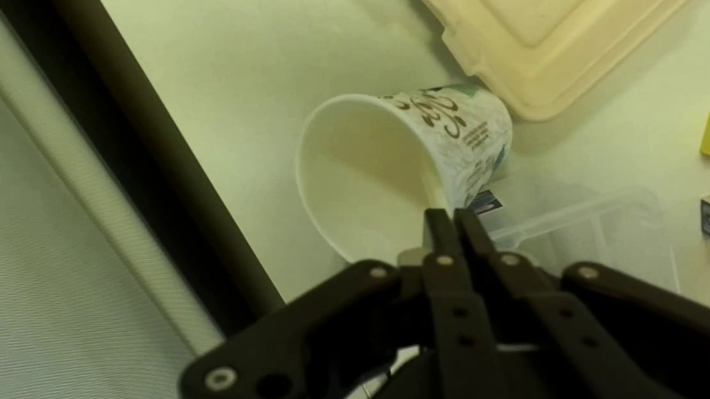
| estimated depth of the surface at (177, 307) | 37.5 cm. |
| the surface at (585, 17) depth from viewpoint | 28.9 cm. |
| direct distance the surface at (145, 257)–the surface at (196, 150) | 10.0 cm. |
| real distance the surface at (272, 14) to the surface at (42, 174) | 17.6 cm. |
| Distance (the surface at (562, 69), the surface at (585, 17)) | 3.5 cm. |
